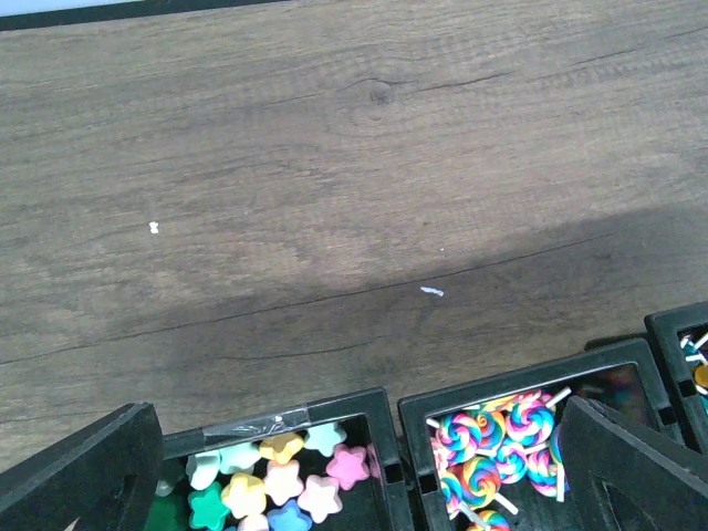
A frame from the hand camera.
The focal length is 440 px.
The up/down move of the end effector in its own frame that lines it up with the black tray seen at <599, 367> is 5.1 centimetres down.
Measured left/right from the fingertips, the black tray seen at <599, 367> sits 10.8 centimetres right.
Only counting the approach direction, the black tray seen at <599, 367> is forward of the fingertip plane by 8.6 centimetres.
